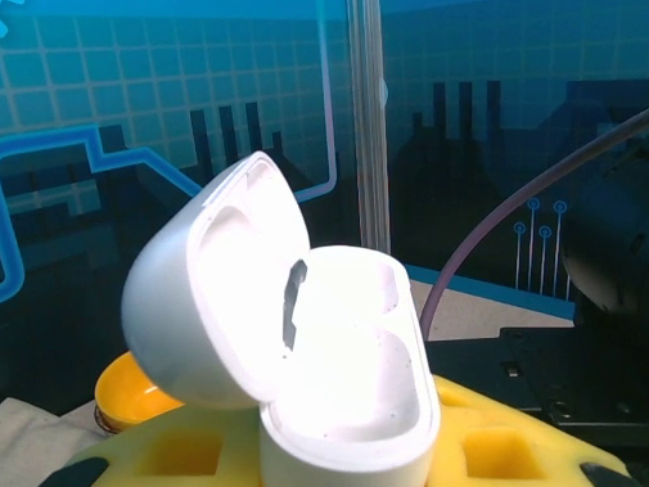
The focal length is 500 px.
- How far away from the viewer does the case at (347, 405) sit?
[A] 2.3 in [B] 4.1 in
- [A]
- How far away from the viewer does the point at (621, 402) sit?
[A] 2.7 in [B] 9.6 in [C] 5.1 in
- [C]
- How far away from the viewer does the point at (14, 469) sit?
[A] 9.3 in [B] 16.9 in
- [B]
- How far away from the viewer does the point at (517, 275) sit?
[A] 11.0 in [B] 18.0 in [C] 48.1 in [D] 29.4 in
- [D]
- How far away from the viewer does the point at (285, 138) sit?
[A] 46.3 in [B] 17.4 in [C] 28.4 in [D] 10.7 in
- [C]
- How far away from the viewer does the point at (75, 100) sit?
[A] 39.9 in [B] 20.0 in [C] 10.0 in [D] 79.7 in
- [B]
